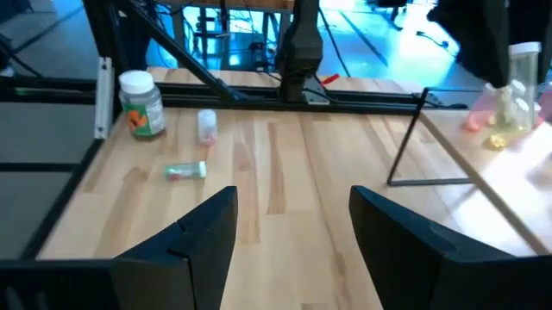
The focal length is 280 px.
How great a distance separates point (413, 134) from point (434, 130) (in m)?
0.25

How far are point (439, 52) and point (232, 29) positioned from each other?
2.45m

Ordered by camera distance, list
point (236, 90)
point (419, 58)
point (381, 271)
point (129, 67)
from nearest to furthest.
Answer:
point (381, 271), point (129, 67), point (236, 90), point (419, 58)

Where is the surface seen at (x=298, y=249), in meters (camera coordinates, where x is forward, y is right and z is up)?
(0.381, 0.034, -0.133)

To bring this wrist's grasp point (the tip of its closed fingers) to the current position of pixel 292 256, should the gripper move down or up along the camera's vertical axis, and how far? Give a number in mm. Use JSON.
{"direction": "down", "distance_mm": 121}

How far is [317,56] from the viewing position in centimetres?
55.1

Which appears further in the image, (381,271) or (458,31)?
(458,31)

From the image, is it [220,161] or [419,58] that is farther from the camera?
[419,58]

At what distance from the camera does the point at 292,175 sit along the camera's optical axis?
48.6 cm

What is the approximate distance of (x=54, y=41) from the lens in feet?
8.41

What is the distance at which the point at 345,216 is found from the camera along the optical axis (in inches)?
16.91

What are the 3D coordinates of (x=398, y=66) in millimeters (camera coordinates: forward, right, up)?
(2884, 1284, 881)

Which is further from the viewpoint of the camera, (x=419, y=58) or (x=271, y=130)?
(x=419, y=58)

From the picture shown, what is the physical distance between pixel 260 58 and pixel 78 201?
2.35 metres

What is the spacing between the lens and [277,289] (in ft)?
1.11

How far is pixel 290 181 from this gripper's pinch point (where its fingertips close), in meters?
0.37

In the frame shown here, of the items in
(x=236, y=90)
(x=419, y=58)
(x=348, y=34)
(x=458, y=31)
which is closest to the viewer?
(x=458, y=31)

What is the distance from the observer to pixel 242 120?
591mm

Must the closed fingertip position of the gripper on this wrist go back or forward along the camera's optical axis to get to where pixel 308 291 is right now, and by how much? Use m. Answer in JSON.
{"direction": "forward", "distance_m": 0.230}

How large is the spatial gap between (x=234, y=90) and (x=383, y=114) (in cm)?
35.3

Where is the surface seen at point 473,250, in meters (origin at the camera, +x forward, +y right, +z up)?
(0.061, 0.044, -0.022)

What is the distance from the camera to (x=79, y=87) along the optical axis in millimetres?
597

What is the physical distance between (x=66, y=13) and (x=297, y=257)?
13.099ft

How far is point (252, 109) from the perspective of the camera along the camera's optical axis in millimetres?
622

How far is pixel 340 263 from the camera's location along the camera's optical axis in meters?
0.37

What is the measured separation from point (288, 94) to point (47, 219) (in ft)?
1.54

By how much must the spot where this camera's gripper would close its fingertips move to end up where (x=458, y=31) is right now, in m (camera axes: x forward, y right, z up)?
(0.108, 0.134, 0.113)
